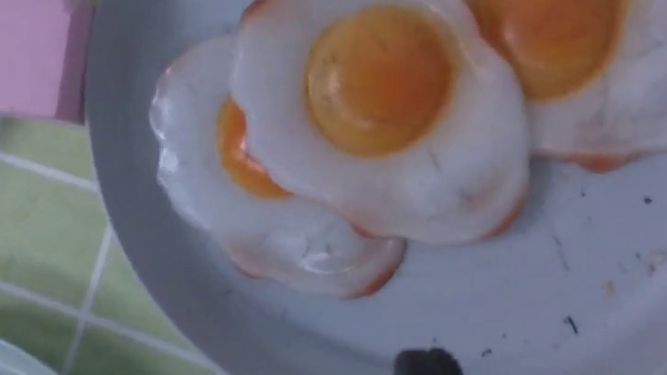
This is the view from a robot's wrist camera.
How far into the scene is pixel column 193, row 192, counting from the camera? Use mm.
Depth: 244mm.
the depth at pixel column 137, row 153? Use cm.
It's about 24.5cm away.
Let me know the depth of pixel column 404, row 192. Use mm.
228mm from the camera.
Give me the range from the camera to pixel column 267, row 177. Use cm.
It's roughly 23.8cm from the lens.
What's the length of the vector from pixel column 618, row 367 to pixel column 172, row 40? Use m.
They're about 0.154m apart.
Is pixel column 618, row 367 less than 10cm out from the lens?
Nope.
